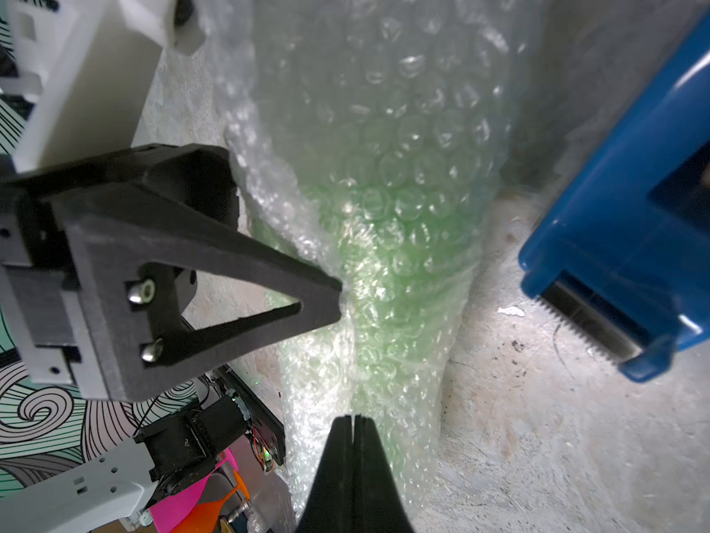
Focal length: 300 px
Prompt: I need the bubble wrap near (x=399, y=115) at the blue tape dispenser near (x=652, y=207). Do I move it left or right in the picture? Return JSON.
Response: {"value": "right"}

Prompt: In the camera frame, which vertical direction should the end effector take to reach the blue tape dispenser near (x=652, y=207): down or up? Return JSON.
Response: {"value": "up"}

Prompt: quick one: in the image, would the bubble wrap near (x=399, y=115) go down or up to get to the blue tape dispenser near (x=652, y=207)? Return JSON.
Response: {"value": "down"}

